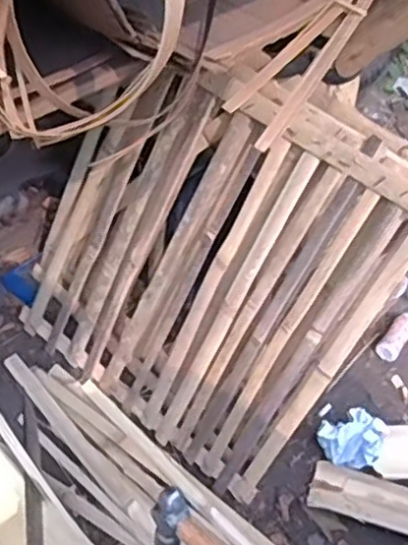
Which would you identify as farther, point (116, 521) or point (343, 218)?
point (116, 521)

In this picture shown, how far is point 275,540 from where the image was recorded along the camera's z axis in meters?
0.92

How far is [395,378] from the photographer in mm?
1068

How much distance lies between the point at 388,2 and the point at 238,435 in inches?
22.84

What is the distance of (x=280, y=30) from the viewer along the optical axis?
532mm

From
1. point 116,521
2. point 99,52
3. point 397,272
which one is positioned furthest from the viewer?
point 116,521

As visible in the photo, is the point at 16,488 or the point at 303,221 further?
the point at 303,221

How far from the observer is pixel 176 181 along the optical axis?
96.6cm

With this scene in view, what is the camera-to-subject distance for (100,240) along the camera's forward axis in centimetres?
103.7

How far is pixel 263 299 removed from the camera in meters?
0.90

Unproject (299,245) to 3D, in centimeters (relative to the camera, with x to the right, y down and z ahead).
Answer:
(12.2, -3.4, 87.1)

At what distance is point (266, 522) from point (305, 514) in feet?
0.18

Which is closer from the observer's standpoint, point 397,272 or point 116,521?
point 397,272

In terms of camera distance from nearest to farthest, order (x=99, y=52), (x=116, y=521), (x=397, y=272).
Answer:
(x=99, y=52) → (x=397, y=272) → (x=116, y=521)

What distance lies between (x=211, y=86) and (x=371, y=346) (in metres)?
0.48

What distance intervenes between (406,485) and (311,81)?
63.4cm

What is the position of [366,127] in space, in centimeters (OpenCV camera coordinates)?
(19.5, -17.4, 82.3)

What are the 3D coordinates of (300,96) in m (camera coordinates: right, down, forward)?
(0.080, -0.144, 0.567)

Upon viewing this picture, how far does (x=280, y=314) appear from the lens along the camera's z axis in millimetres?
887

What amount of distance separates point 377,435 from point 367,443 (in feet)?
0.08

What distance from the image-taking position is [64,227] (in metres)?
1.11

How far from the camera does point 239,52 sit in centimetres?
50.9

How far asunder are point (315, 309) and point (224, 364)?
0.15 m
